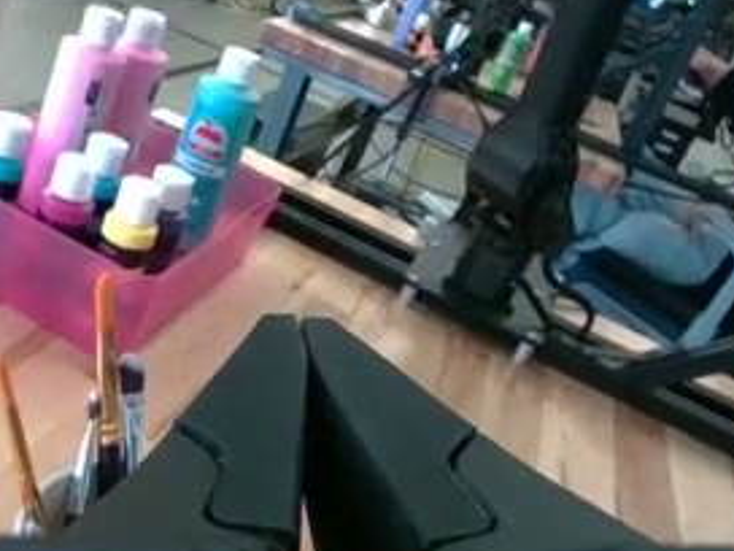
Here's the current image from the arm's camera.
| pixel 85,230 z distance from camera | 52.5 cm |
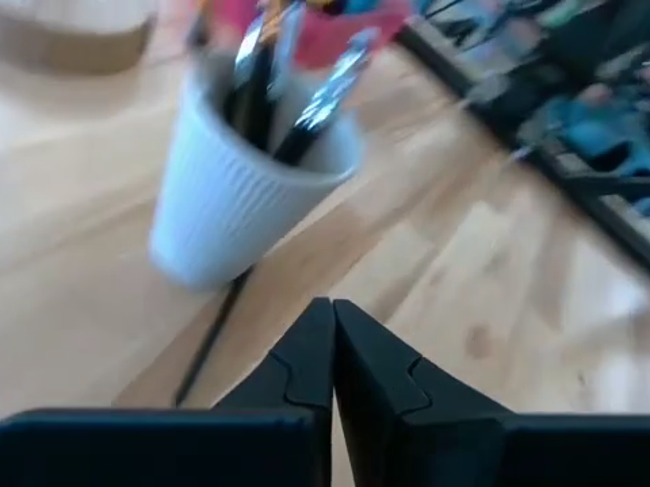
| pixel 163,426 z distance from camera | 3.4 cm |
